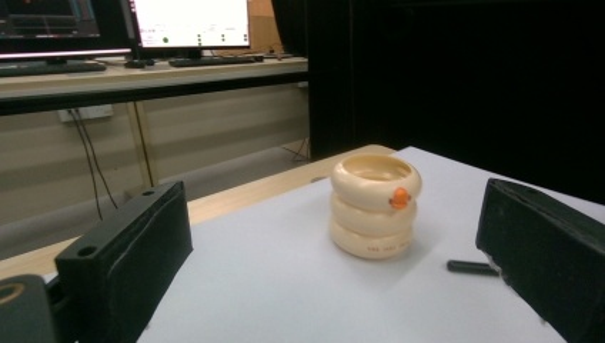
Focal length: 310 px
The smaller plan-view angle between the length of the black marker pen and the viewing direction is 81°.
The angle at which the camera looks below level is 26°.
